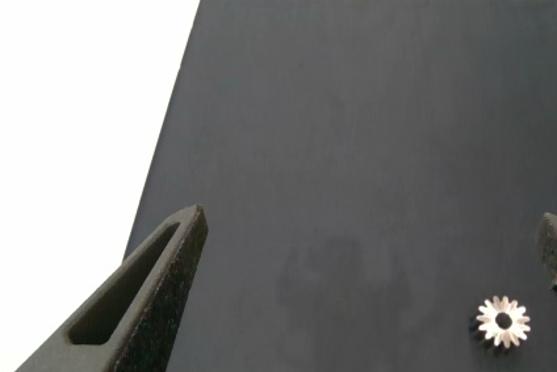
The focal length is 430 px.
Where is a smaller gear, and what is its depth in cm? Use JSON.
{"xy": [501, 316], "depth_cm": 42.7}
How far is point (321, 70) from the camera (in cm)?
59.0
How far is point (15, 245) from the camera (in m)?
0.468
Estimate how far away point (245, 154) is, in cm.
52.6
